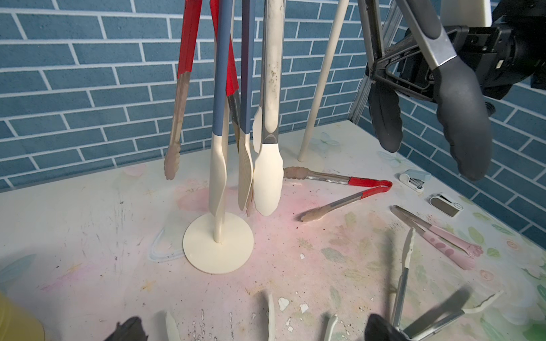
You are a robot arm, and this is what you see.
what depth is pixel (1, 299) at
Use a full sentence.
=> Pixel (1, 299) appears at a camera distance of 20.2cm.
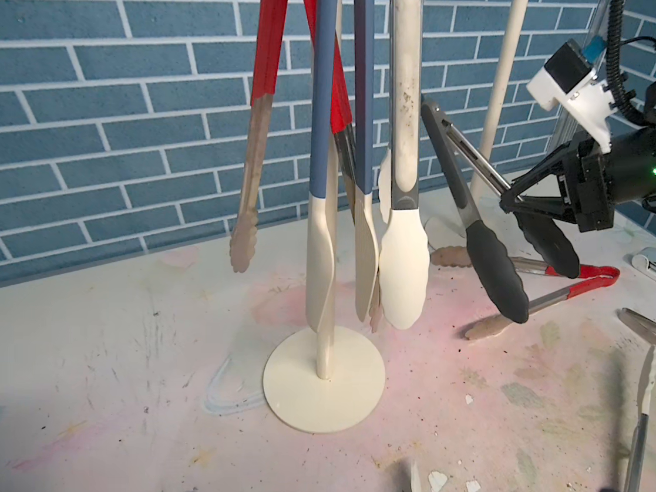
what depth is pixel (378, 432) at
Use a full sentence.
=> Pixel (378, 432) appears at a camera distance of 40.1cm.
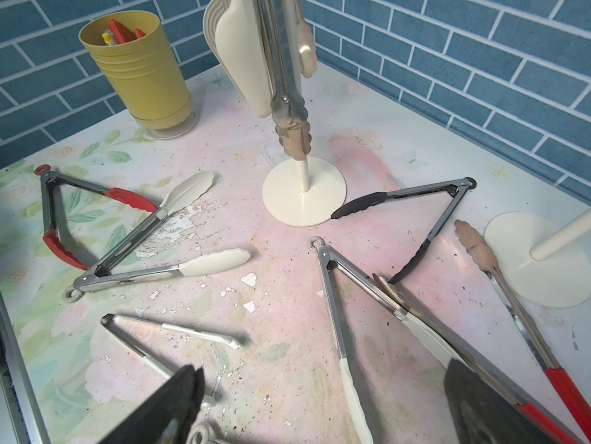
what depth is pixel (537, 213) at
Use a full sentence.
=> Pixel (537, 213) appears at a camera distance of 37.1cm.
